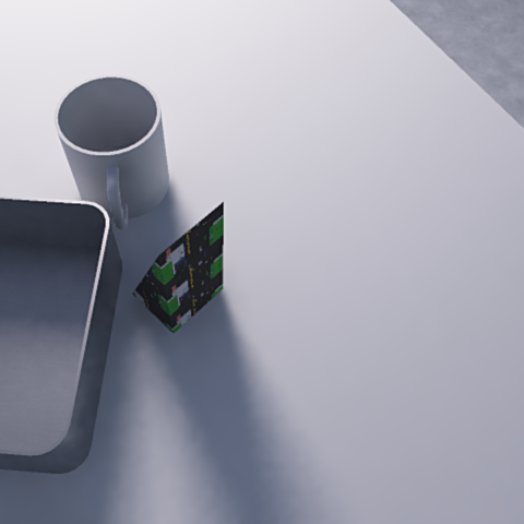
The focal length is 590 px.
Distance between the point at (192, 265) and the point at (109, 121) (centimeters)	21
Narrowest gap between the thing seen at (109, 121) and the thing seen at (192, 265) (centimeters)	5
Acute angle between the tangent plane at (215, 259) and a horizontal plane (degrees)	90
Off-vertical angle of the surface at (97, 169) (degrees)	0
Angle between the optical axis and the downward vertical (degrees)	29
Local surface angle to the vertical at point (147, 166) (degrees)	0
